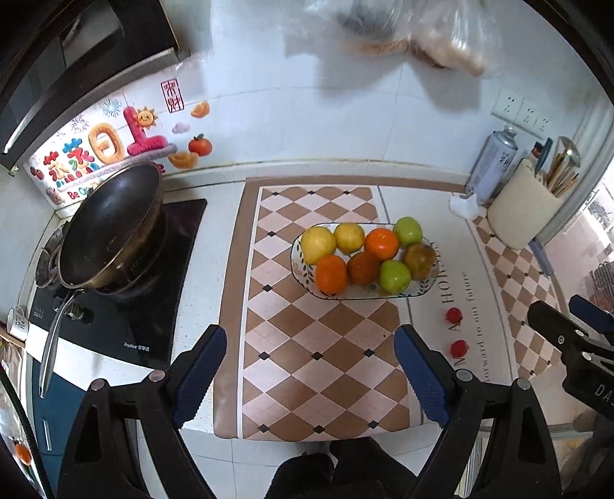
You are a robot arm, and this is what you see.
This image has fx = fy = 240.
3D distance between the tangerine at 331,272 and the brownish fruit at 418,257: 15 centimeters
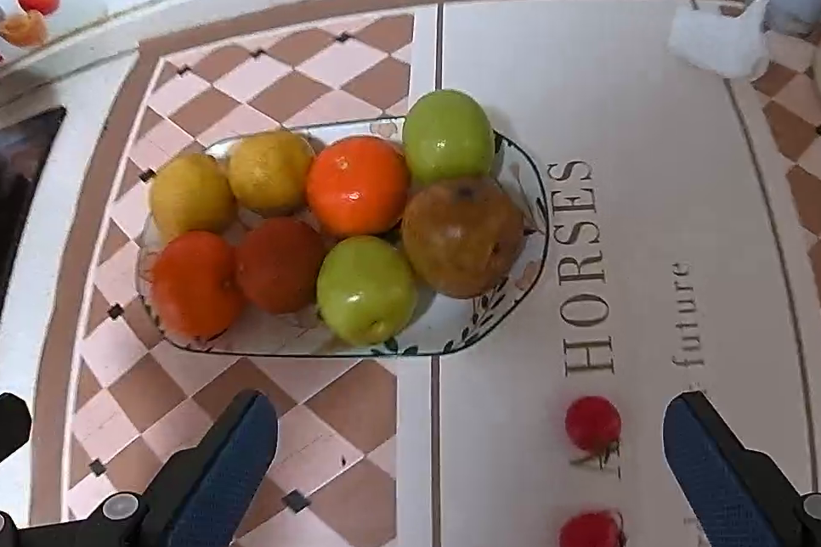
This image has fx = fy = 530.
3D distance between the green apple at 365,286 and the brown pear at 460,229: 6 centimeters
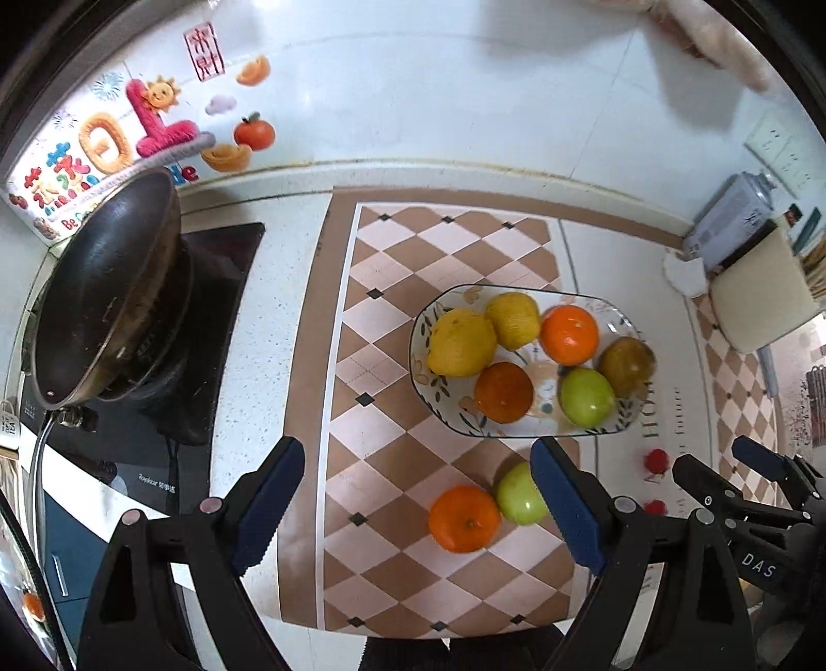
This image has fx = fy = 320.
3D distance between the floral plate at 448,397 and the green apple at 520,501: 12 centimeters
